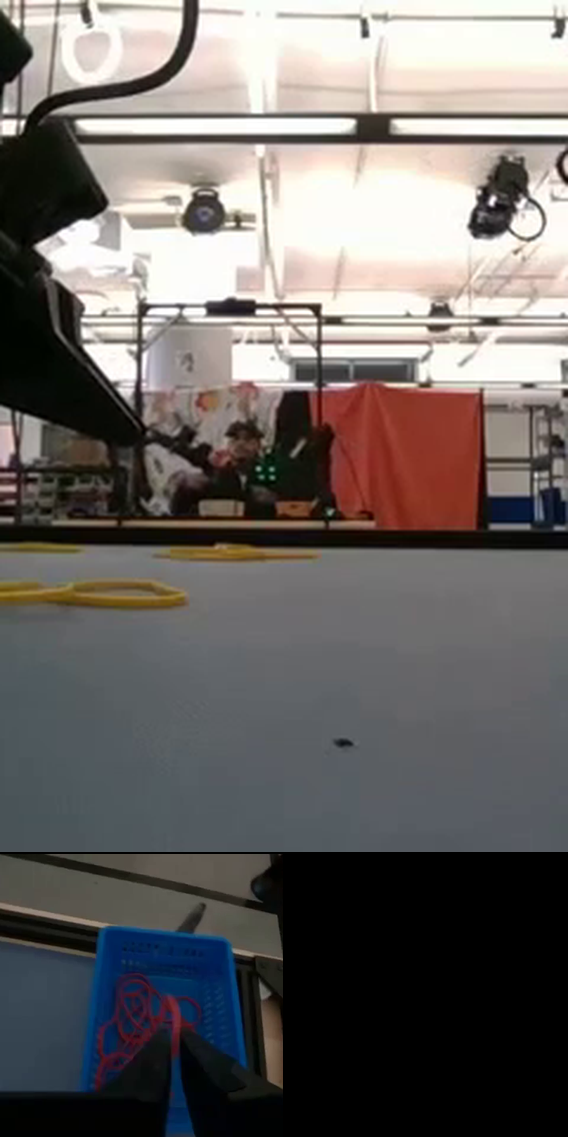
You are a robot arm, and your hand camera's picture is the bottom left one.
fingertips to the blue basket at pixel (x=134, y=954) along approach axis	14.3 centimeters
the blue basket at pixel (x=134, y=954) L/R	left
